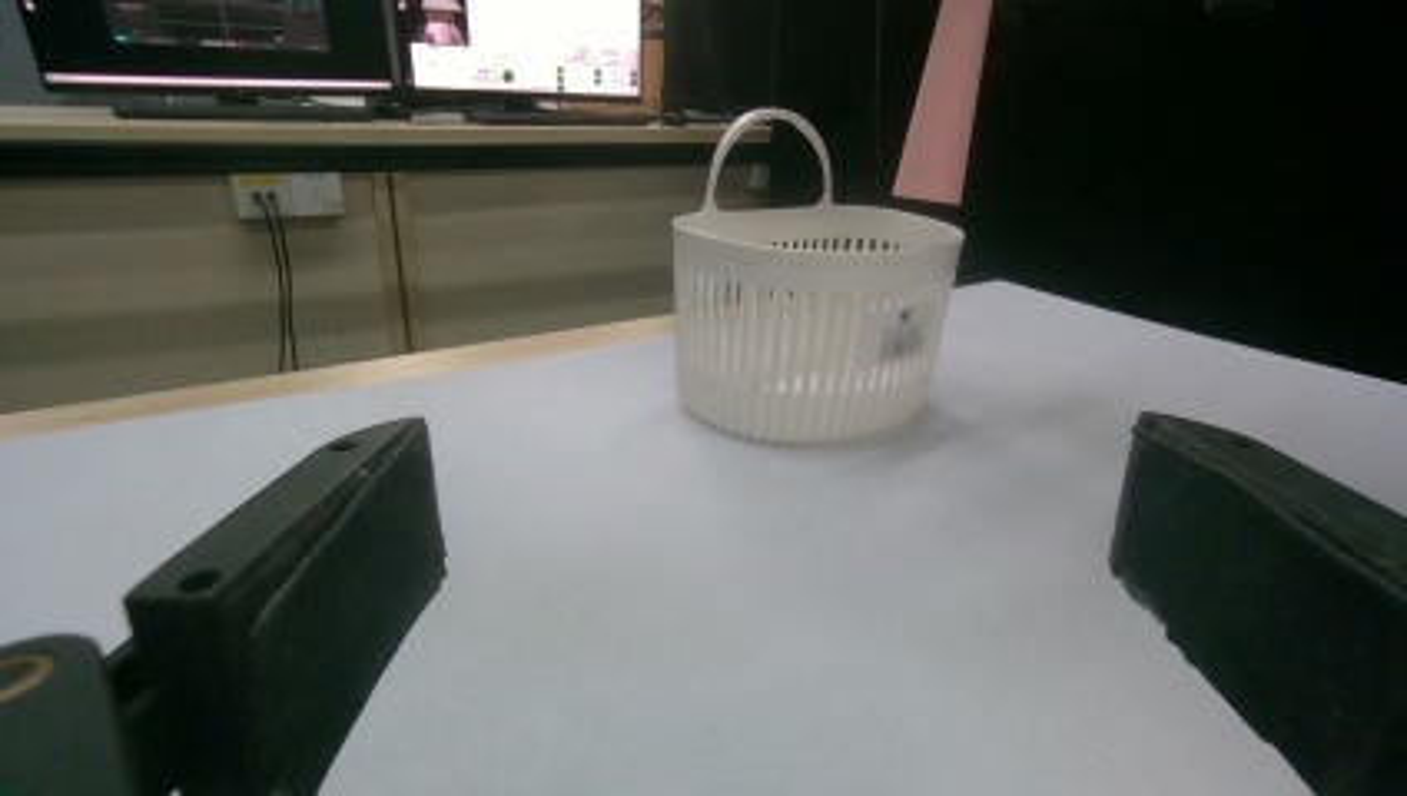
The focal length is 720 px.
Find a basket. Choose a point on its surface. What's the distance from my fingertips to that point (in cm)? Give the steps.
Where the fingertips would meet: pixel (767, 445), depth ~ 11.4 cm
Basket: pixel (814, 333), depth ~ 33.4 cm
Ahead = object depth - fingertip depth = 33.4 - 11.4 = 22.0 cm
Right of the fingertips ~ 4.1 cm
Down from the fingertips ~ -3.8 cm
Straight-line distance = sqrt(ahead**2 + right**2 + down**2) = sqrt(22.0**2 + 4.1**2 + (-3.8)**2) = 22.7 cm
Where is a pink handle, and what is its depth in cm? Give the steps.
Location: (944, 101)
Opposite edges: (918, 96), (976, 111)
Size in the image = sqrt((976 - 918)**2 + (111 - 96)**2) = 60 px
True size ~ 2.6 cm
Depth = focal length * true size / size in the image = 720 * 2.6 / 60 = 31.2 cm
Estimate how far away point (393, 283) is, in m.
1.411
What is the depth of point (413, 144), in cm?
130.6
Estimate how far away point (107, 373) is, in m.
1.208
